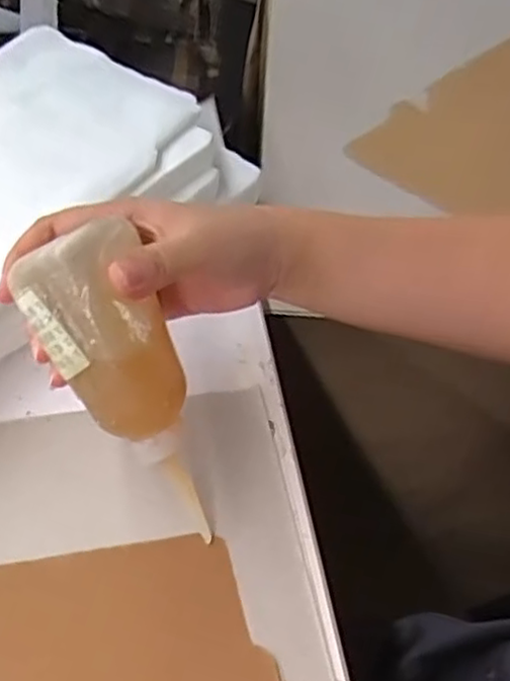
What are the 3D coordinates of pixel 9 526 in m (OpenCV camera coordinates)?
(-0.143, 0.108, 0.365)

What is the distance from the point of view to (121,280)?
0.307 meters

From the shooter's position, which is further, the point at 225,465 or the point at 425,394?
the point at 425,394

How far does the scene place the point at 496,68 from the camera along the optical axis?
0.749m

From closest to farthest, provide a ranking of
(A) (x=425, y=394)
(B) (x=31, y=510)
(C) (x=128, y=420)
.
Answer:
1. (C) (x=128, y=420)
2. (B) (x=31, y=510)
3. (A) (x=425, y=394)

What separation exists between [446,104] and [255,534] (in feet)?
1.685

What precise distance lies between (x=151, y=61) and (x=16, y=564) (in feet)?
1.489

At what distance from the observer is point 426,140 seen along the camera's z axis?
2.482 ft

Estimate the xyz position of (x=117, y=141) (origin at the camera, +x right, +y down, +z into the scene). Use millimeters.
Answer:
(-104, -136, 527)

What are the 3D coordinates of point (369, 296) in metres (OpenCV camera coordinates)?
(0.062, -0.019, 0.426)

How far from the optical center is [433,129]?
0.751 metres

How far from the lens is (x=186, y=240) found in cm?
34.8

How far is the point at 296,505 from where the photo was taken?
385mm

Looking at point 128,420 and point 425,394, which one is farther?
point 425,394

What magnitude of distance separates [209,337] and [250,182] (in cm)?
13.7

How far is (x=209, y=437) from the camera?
1.363 feet

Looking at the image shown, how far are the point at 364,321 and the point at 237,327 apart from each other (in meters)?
0.083

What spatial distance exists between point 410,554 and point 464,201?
0.390m

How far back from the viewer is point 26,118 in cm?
51.6

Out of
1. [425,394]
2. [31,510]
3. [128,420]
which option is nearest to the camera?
[128,420]

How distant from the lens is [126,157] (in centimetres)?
51.2

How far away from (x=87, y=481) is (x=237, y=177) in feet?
0.870
